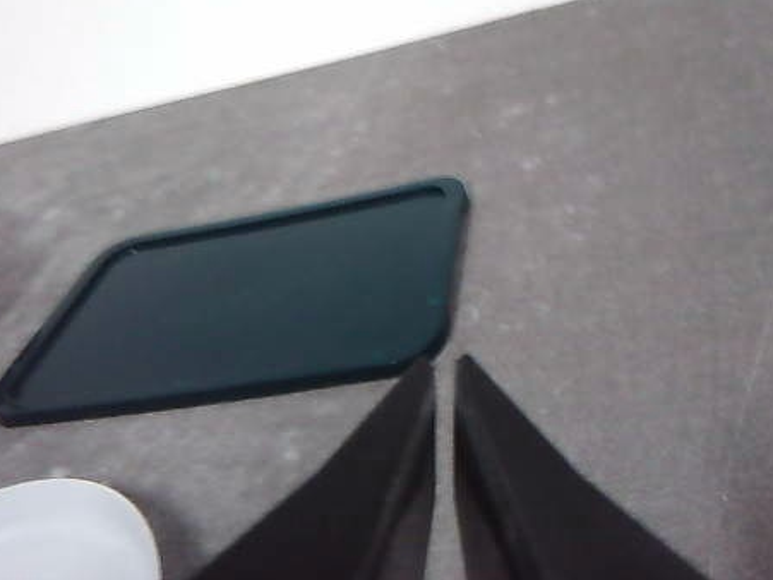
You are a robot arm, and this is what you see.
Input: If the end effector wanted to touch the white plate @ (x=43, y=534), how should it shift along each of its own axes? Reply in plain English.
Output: The white plate is 17.2 cm left, 18.5 cm down and 15.6 cm forward.
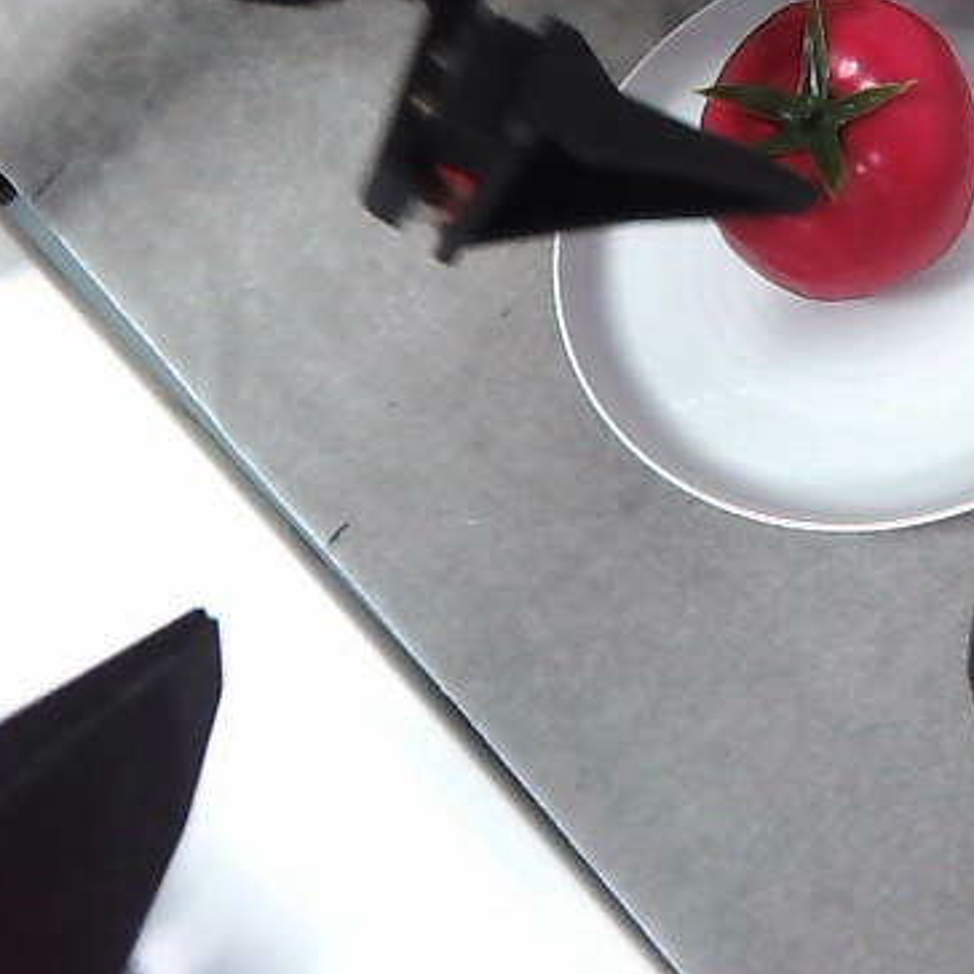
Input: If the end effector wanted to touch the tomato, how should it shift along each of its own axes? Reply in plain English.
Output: The tomato is 6.4 cm right, 2.4 cm up and 21.0 cm forward.
